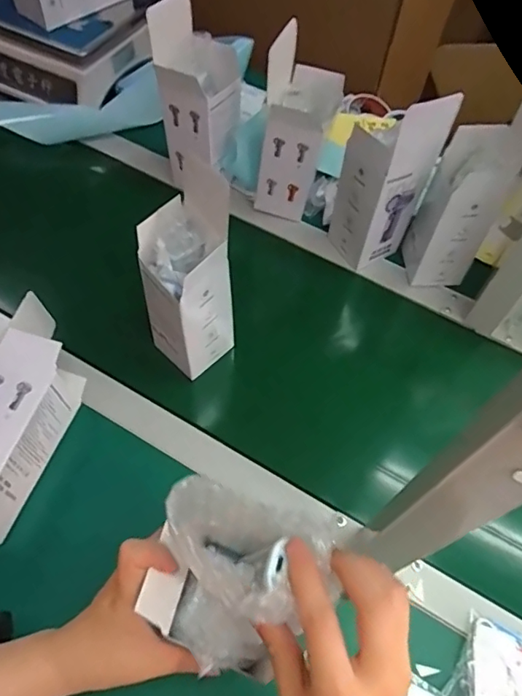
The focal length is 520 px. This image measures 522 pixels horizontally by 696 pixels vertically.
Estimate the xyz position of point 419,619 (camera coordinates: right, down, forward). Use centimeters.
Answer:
(15.4, 26.4, 50.6)

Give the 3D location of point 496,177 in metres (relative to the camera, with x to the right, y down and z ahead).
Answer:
(0.247, -0.179, 0.547)

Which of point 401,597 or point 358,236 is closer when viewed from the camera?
point 401,597

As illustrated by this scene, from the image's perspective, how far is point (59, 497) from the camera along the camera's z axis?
0.570m

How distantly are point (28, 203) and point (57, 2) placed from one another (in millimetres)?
404

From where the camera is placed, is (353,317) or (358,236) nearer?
(358,236)

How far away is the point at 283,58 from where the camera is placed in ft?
1.890

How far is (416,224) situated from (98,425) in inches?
18.64

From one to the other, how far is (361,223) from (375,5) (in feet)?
2.868

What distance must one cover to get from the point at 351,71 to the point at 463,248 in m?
0.870

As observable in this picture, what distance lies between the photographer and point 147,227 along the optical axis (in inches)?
19.64

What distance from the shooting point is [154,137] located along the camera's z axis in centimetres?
82.5

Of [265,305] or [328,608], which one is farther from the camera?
[265,305]

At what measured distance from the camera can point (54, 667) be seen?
0.330 metres

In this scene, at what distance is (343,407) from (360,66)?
0.960 metres

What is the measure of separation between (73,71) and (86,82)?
0.030 metres

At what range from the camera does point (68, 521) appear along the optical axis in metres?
0.570

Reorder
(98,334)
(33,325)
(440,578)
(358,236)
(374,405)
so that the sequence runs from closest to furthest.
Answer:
(440,578)
(33,325)
(358,236)
(374,405)
(98,334)

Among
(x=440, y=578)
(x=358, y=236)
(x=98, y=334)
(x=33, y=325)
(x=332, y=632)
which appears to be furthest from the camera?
(x=98, y=334)

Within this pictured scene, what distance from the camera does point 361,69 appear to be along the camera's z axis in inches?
51.45

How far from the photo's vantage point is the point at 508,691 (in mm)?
459

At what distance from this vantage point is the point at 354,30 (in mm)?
1254

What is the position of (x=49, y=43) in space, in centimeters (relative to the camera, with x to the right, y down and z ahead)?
(-30.9, -44.6, 76.3)
